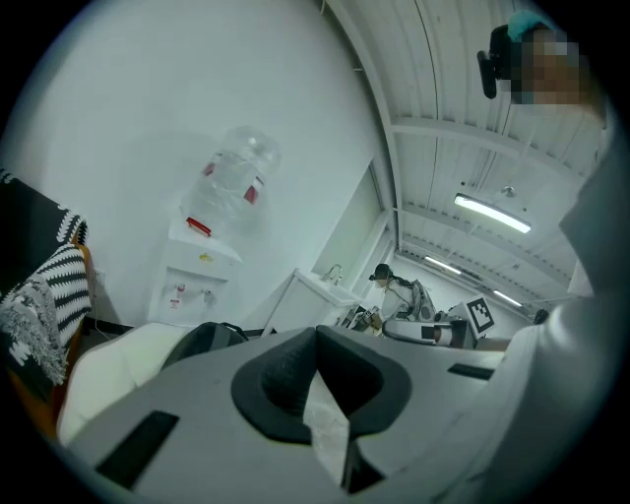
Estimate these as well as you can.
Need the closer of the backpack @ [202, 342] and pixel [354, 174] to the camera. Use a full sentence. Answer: Checking the backpack @ [202, 342] against pixel [354, 174], the one with less depth is the backpack @ [202, 342].
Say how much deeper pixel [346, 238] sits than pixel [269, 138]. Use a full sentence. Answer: Relative to pixel [269, 138], pixel [346, 238] is further back by 1.75 meters.
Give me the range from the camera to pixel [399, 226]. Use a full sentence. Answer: Pixel [399, 226] is at a depth of 3.84 meters.
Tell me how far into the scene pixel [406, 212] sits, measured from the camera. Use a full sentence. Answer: Pixel [406, 212] appears at a camera distance of 2.98 meters.
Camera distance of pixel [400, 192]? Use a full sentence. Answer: The camera sees pixel [400, 192] at a depth of 2.52 meters.
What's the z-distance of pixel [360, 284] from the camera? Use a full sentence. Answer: The camera is separated from pixel [360, 284] by 3.78 meters.
